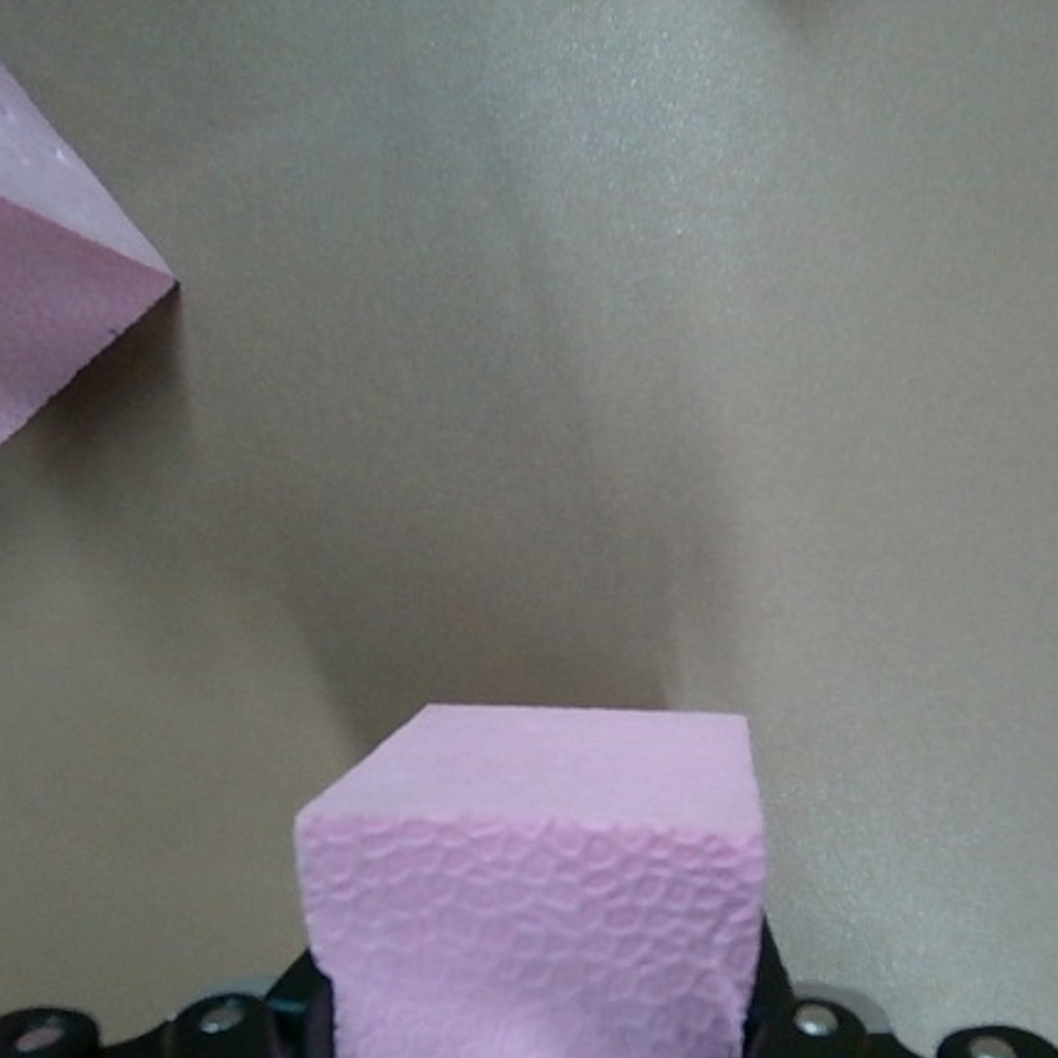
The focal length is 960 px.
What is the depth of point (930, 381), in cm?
20.2
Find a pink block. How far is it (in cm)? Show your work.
Pixel: (536, 876)
Opposite edges: (311, 944), (755, 944)
Span in the image = 755 − 311 = 444 px
Actual span ≈ 5.6 cm
Distance = focal length × actual span ÷ span in the image = 960 × 5.6 ÷ 444 = 12.1 cm
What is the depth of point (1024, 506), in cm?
20.4
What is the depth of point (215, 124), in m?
0.202
